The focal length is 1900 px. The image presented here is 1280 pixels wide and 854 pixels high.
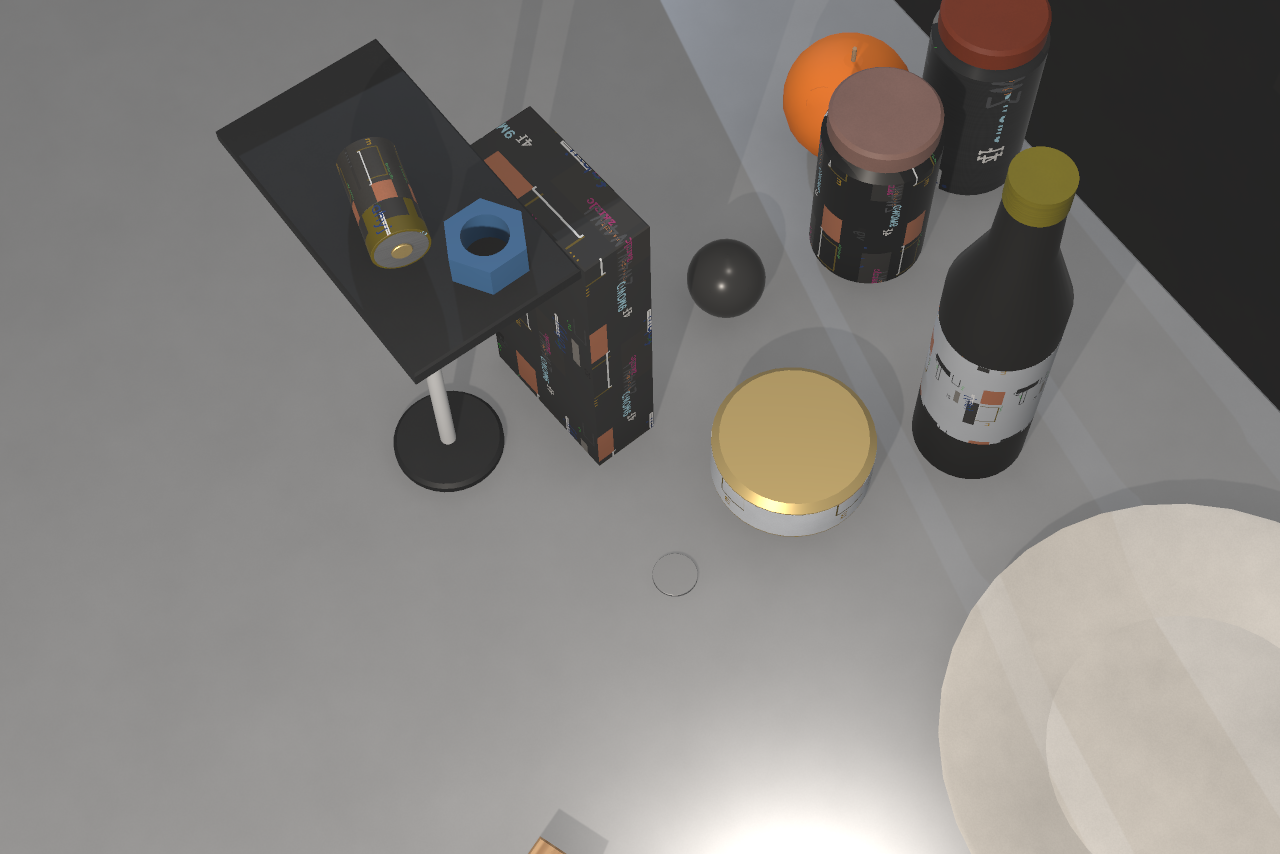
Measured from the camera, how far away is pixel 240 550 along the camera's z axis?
98.1 centimetres

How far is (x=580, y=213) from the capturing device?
2.771ft

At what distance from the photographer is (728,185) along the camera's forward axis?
1.082 meters

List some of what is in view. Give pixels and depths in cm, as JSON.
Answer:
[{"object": "ball", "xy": [726, 278], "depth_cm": 100.7}, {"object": "box", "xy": [597, 314], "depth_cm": 87.0}]

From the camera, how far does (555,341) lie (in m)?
0.930

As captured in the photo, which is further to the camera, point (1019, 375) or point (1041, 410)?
point (1041, 410)

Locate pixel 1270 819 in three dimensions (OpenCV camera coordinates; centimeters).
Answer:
(30.0, 18.7, 90.3)

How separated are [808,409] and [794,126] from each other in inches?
7.08

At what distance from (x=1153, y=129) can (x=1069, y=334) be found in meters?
0.522

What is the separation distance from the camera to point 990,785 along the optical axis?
0.902 metres

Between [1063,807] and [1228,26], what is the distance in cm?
67.5

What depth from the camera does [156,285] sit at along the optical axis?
105.7 cm

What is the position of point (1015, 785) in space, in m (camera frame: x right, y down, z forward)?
(0.180, 0.171, 0.907)

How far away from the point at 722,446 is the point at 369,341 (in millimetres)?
211

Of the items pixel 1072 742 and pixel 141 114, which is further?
pixel 141 114

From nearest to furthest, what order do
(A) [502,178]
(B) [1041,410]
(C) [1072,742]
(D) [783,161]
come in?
(A) [502,178] < (C) [1072,742] < (B) [1041,410] < (D) [783,161]

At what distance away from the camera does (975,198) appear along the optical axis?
107.6 centimetres

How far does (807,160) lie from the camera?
1090mm
